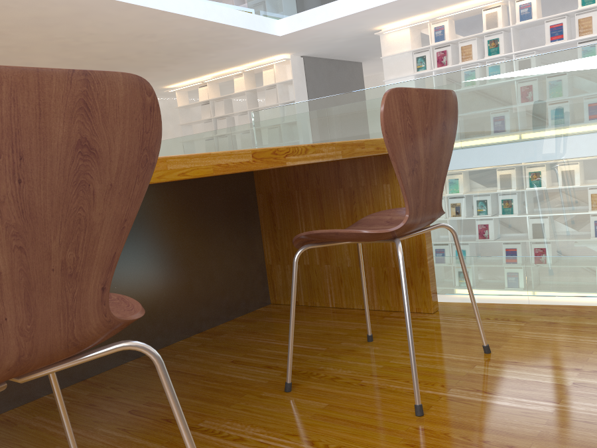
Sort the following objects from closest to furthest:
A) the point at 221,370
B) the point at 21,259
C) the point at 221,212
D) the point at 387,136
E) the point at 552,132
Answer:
the point at 21,259, the point at 387,136, the point at 221,370, the point at 552,132, the point at 221,212

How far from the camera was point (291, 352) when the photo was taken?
1.47 metres

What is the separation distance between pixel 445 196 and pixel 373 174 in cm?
26

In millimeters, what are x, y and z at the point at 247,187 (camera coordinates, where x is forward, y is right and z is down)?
(2364, -204, -147)

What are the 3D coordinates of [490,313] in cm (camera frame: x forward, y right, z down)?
(193, 63, 29)

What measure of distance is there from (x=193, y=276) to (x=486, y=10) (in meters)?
6.80

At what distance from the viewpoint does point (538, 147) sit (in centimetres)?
187

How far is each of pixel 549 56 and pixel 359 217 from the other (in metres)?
0.80

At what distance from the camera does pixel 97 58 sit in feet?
27.9

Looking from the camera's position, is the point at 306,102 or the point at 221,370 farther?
the point at 306,102

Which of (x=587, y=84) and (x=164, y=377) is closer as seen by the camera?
(x=164, y=377)

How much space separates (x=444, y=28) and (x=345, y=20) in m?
1.38

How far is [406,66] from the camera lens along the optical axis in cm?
835

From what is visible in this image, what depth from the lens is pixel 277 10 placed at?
8192 mm

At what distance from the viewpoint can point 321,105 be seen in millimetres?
2262

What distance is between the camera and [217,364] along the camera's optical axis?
176 centimetres

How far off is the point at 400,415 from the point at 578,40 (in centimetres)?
705

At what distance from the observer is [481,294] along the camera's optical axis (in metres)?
2.04

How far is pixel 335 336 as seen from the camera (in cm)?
188

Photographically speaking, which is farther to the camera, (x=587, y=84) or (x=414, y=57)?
(x=414, y=57)

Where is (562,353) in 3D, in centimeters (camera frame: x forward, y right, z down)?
(151, 67, 33)

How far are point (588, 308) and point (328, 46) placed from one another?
315 inches

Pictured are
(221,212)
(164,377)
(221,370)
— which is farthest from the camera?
(221,212)
